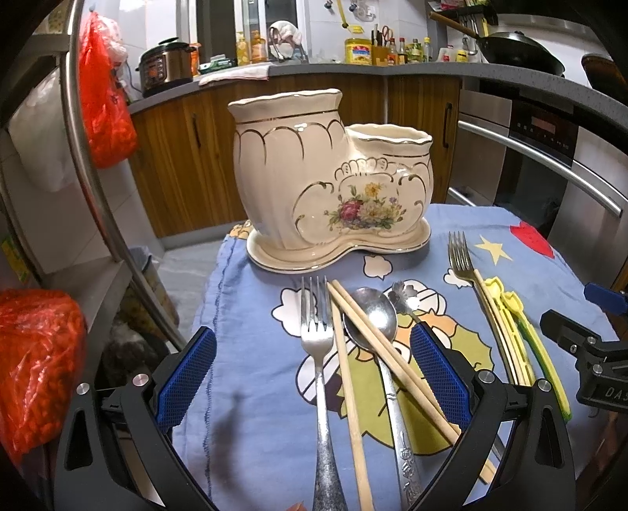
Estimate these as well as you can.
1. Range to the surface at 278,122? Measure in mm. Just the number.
130
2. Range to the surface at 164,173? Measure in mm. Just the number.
883
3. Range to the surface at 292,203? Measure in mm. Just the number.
158
